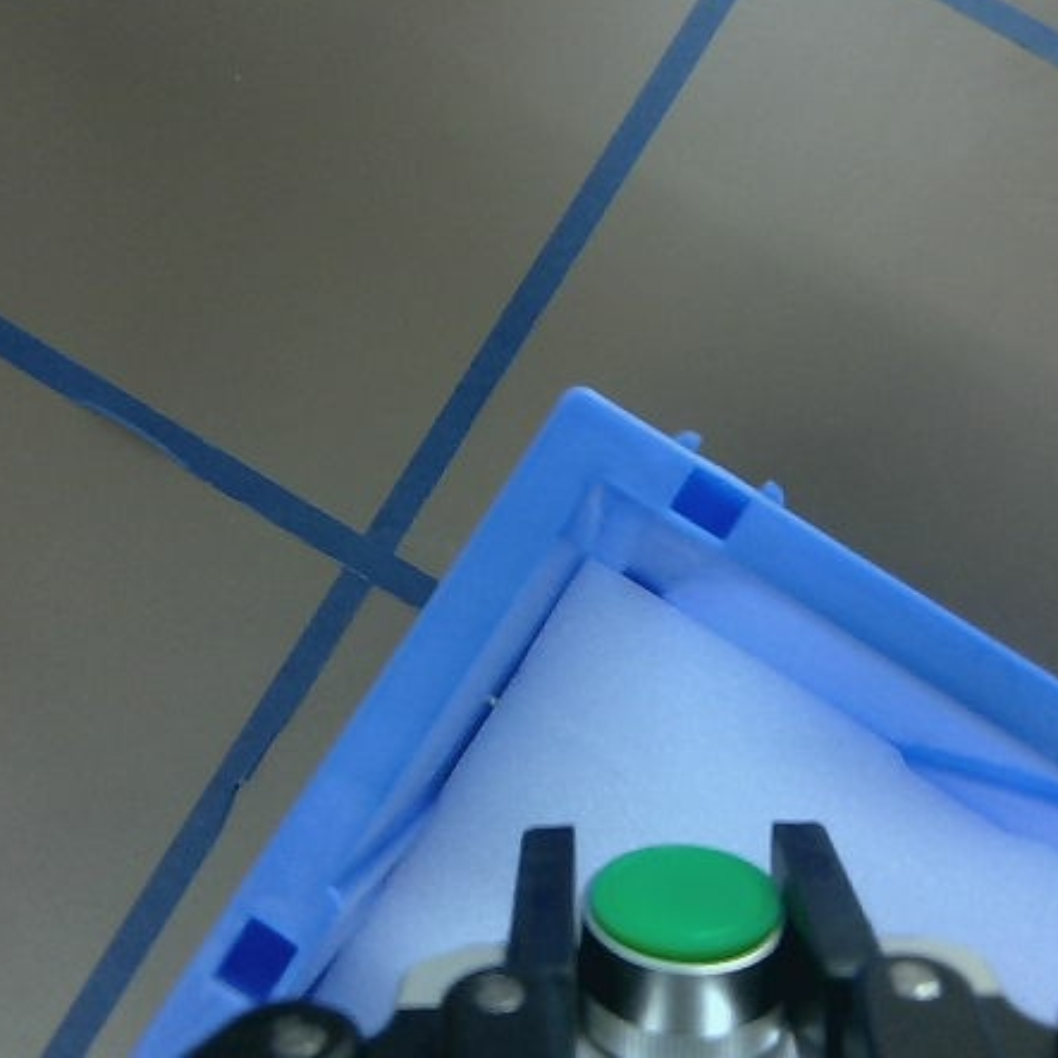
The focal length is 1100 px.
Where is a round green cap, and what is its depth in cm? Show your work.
Location: (677, 903)
Edge pixels: (591, 903), (779, 903)
Size in pixels = 779 - 591 = 188 px
Physical size ≈ 2.5 cm
Distance from the camera = focal length × physical size / size in pixels = 1100 × 2.5 / 188 = 14.6 cm
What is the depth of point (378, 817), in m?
0.173
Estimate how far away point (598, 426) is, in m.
0.177
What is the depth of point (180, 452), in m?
0.316
